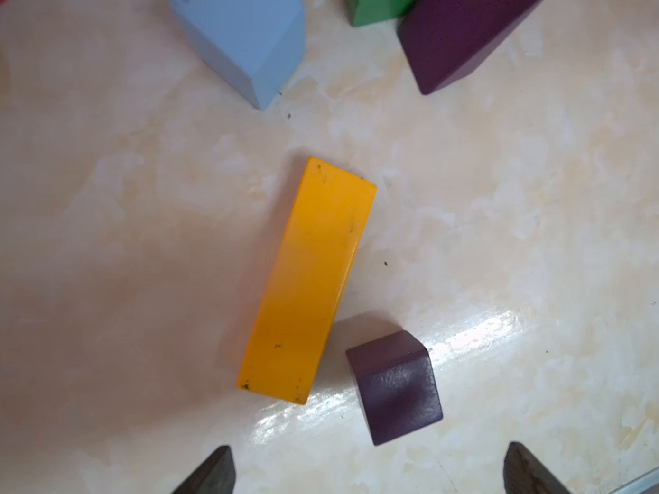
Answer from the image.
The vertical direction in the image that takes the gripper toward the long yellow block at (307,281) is up.
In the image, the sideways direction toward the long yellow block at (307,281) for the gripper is left.
